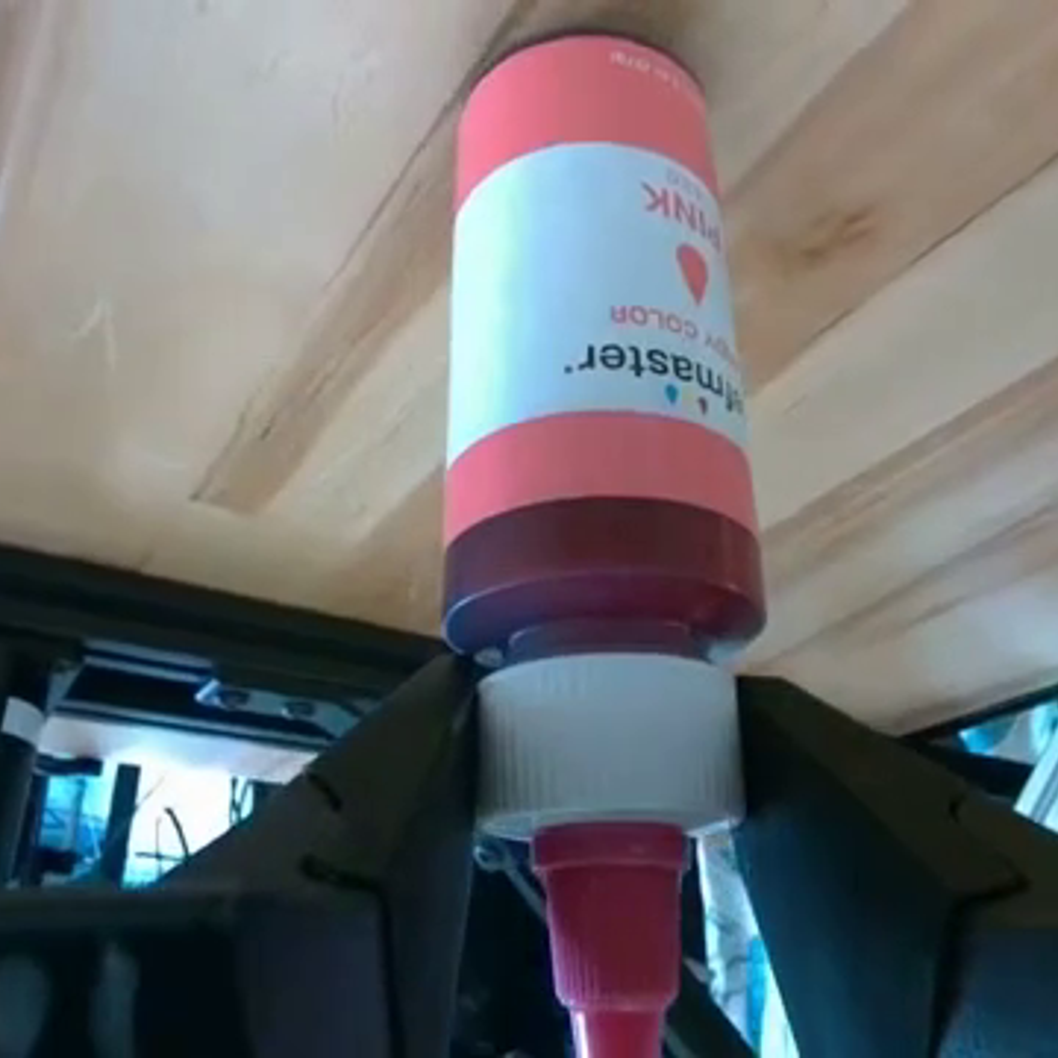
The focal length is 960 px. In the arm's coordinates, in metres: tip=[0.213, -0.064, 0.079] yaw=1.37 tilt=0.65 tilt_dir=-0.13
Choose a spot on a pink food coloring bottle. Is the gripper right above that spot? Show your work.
Pink food coloring bottle: at (603, 351)
Going straight down, the gripper lands at: (556, 217)
Error right in the picture: about 0.000 m
Error up in the picture: about 0.026 m, after correcting for the viewing angle (in raw pixels, the point is below the landing spot)
Picture right, in the arm's axes = (cos(yaw), sin(yaw)) = (cos(1.37), sin(1.37)) = (0.199, 0.980)
Picture up, in the arm's axes = (-sin(yaw), cos(yaw)) = (-0.980, 0.199)
Move = error right * picture right + error up * picture up = 0.000 * (0.199, 0.980) + 0.026 * (-0.980, 0.199) = (-0.025, 0.005) m
New position = tip + move = (0.213, -0.064) + (-0.025, 0.005) = (0.188, -0.059) m
Length of the move = sqrt((-0.025)^2 + 0.005^2) = 0.025 m
Lined up (within 0.02 m)? 0.025 >= 0.02, so no
